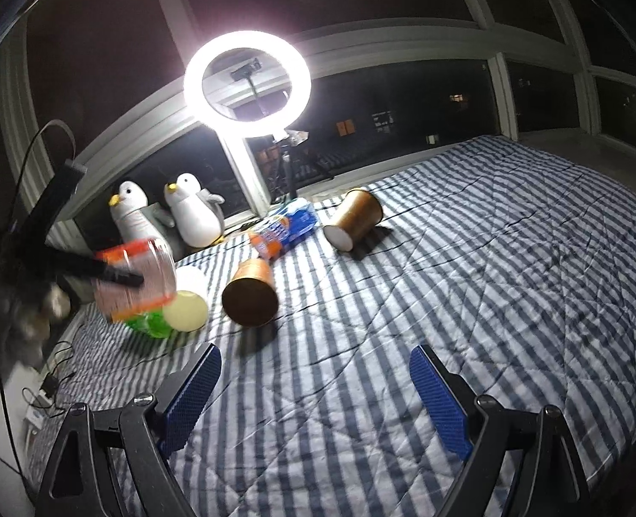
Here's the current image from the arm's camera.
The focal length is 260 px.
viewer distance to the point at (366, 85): 24.3 in
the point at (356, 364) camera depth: 9.3 in
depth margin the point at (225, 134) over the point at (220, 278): 4.5 in
